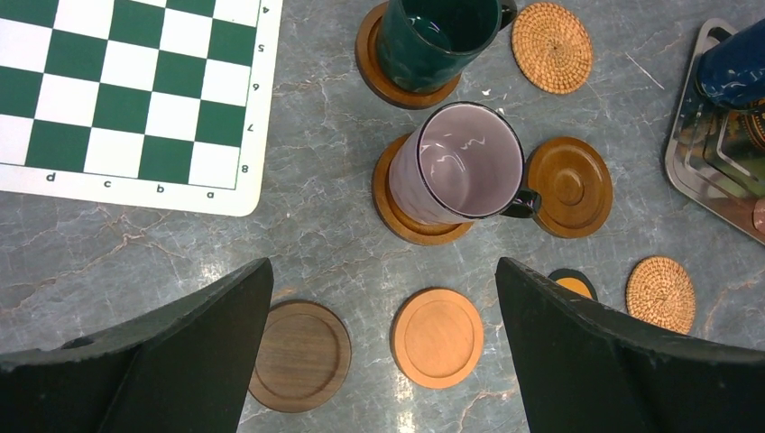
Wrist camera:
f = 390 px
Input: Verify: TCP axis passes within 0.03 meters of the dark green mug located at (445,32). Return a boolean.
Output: False
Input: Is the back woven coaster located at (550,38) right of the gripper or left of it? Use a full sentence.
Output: Compared with the jaws, the back woven coaster located at (550,38) is off to the right.
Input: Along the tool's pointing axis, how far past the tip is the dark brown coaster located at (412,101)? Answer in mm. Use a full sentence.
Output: Looking down the gripper's axis, the fingertips are behind the dark brown coaster located at (412,101) by 242 millimeters.
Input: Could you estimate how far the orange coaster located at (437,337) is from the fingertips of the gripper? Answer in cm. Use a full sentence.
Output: The distance separating the orange coaster located at (437,337) from the fingertips is 23.2 centimeters.
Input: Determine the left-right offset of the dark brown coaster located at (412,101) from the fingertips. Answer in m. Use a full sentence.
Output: Laterally, the dark brown coaster located at (412,101) lies away from the gripper tips by 0.026 meters right.
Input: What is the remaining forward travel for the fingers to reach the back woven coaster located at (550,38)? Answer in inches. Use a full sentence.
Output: The along-axis distance from the fingertips to the back woven coaster located at (550,38) works out to 13.8 inches.
